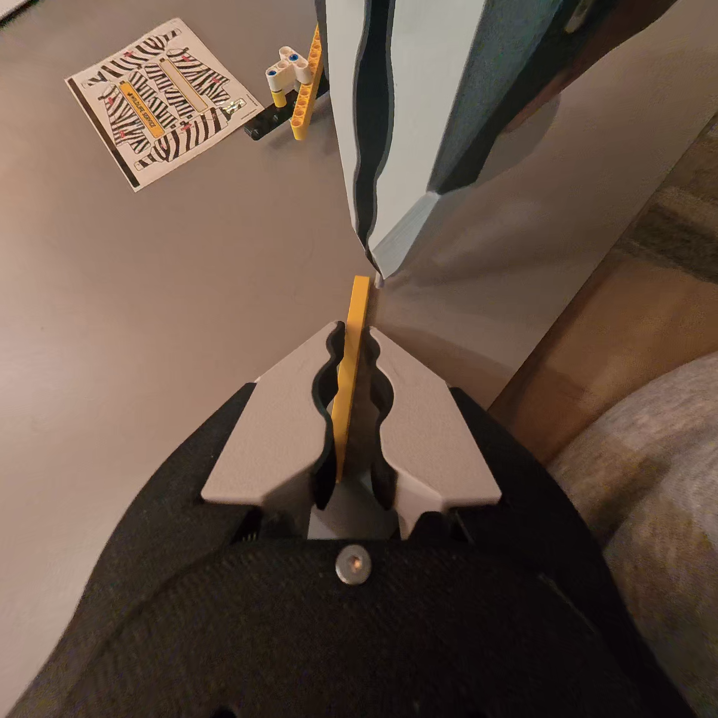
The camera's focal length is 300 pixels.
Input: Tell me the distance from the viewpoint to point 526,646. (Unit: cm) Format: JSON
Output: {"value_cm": 4.2}
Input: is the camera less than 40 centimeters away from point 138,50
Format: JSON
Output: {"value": true}
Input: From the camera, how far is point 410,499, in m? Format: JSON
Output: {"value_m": 0.069}
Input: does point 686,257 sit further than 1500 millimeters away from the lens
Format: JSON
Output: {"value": false}
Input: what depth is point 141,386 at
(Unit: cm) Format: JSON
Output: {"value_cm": 16.0}
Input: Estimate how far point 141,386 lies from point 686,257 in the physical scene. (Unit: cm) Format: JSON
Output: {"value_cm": 131.6}
